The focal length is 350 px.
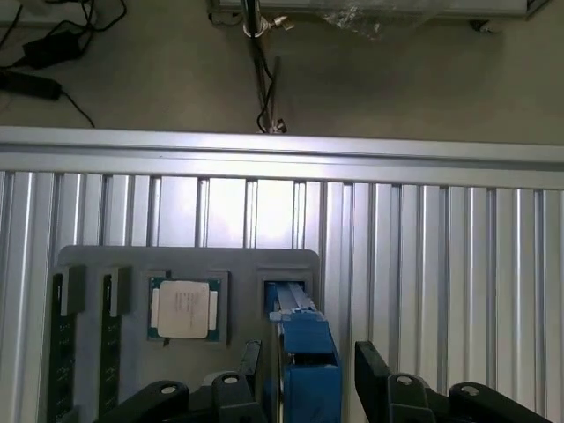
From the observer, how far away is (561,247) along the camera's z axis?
0.936 feet

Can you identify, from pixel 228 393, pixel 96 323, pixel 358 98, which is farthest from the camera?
pixel 358 98

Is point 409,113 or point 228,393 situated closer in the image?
point 228,393

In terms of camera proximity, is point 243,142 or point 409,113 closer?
point 243,142

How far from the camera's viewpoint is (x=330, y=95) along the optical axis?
1.14 m

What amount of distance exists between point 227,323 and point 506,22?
1398 millimetres

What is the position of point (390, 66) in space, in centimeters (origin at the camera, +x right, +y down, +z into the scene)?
(36.4, -49.7, 114.9)

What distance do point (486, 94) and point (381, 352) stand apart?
118.1cm

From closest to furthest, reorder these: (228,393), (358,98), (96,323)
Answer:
(228,393), (96,323), (358,98)

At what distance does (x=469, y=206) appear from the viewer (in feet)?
0.94

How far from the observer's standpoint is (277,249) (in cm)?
27.5

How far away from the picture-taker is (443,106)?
1.14 m

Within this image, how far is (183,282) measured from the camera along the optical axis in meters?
0.26

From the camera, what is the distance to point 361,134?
3.696ft

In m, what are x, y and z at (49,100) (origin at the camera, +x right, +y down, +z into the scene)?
(-0.752, -0.375, 1.113)

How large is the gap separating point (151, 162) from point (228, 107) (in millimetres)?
903

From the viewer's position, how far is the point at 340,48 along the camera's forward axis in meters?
1.15

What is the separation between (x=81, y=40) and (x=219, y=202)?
46.49 inches

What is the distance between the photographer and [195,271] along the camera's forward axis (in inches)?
10.66

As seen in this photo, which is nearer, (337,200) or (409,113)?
(337,200)

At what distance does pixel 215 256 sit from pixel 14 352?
0.580ft

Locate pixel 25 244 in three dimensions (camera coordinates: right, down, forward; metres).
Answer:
(-0.207, 0.023, 0.277)

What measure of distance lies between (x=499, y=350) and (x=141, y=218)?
30.9cm
